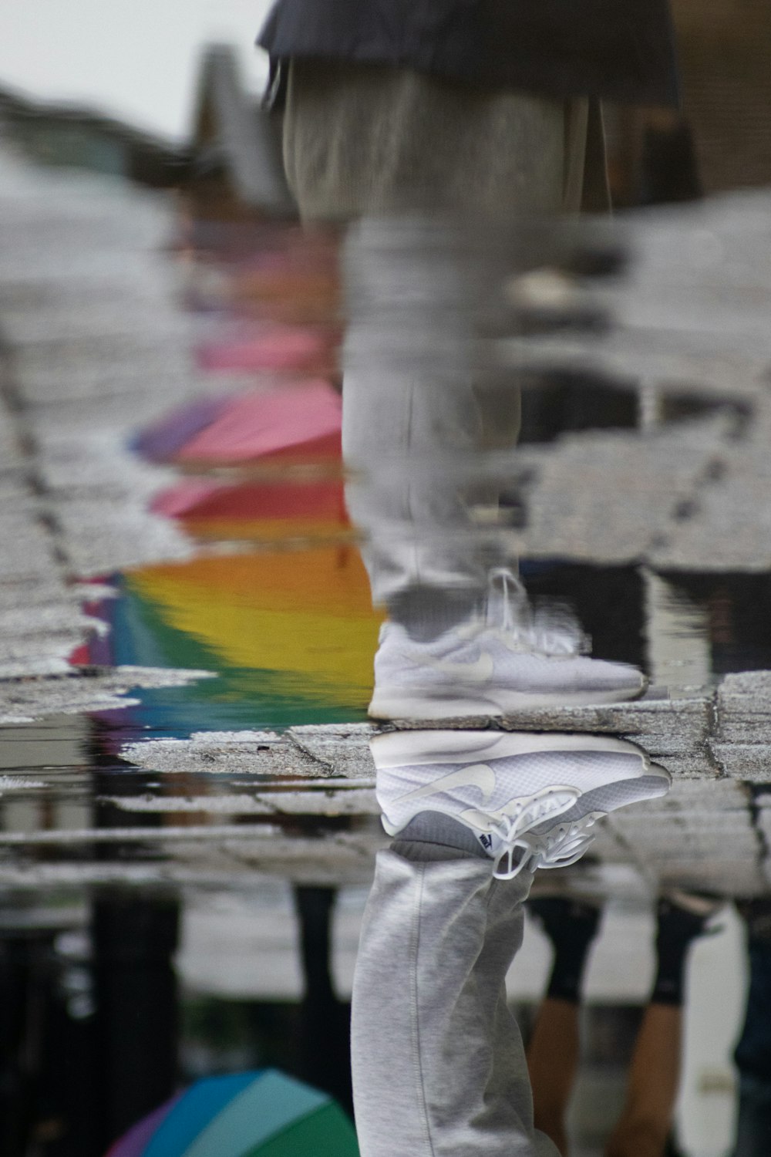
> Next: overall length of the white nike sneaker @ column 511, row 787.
roughly 0.9 feet
